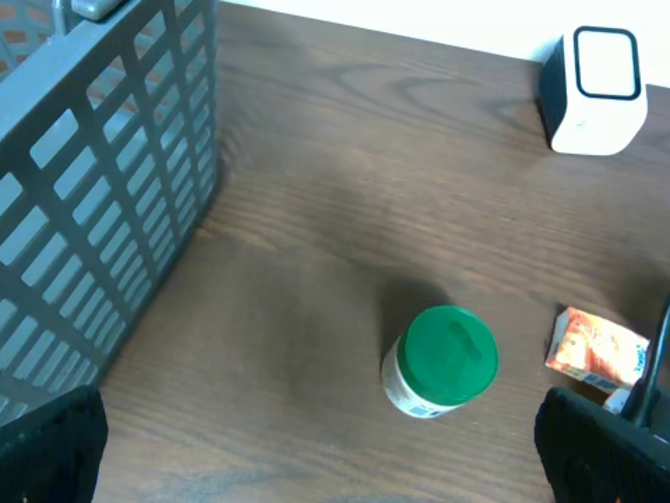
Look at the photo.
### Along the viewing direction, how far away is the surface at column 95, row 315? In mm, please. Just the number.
277

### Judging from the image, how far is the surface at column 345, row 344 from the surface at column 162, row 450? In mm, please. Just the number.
167

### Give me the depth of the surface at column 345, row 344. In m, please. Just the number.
0.395

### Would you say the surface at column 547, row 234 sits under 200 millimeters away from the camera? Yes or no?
no

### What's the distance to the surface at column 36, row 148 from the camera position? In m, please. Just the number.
0.174

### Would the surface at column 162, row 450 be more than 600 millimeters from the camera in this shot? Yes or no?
no

